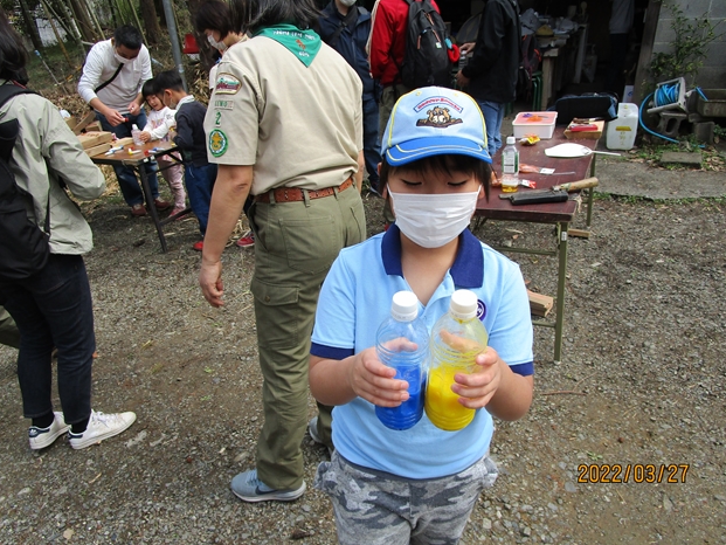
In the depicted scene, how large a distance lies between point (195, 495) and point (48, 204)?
1583mm

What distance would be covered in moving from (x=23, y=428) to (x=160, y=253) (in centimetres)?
259

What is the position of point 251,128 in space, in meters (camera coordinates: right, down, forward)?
(-0.41, -0.53, 1.86)

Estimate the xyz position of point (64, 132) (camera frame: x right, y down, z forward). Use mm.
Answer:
(-1346, -631, 2297)

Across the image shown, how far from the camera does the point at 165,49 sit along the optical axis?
13032mm

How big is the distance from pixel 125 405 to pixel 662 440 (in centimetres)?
317

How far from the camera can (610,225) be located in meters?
5.25

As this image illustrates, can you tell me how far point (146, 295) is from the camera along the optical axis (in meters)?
4.65

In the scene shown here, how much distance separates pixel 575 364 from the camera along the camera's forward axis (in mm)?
3371

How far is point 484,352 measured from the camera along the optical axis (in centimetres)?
102

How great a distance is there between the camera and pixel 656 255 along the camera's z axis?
181 inches

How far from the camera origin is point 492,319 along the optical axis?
1.22m

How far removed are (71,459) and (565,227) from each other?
10.3 feet

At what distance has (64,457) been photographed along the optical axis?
113 inches

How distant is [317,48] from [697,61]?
23.8 ft

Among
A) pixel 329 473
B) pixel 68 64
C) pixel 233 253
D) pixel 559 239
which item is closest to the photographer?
pixel 329 473

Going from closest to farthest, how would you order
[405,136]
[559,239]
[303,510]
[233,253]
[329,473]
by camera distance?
[405,136], [329,473], [303,510], [559,239], [233,253]

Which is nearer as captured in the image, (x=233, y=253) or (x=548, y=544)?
(x=548, y=544)

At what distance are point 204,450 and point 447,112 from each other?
2.42 meters

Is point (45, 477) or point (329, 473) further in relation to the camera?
point (45, 477)

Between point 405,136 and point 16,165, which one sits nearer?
point 405,136

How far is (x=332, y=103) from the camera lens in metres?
2.05

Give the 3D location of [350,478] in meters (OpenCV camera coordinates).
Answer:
(-0.03, 0.54, 1.34)
